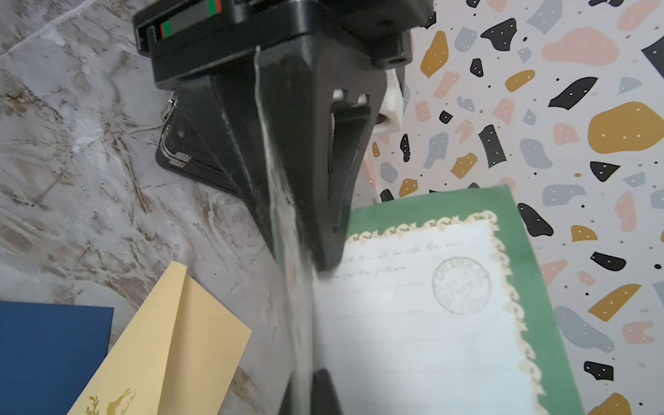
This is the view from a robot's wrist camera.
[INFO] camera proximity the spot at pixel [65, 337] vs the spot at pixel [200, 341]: the spot at pixel [65, 337]
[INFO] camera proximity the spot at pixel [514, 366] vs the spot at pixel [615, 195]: the spot at pixel [514, 366]
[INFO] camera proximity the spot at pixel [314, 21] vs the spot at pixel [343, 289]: the spot at pixel [314, 21]
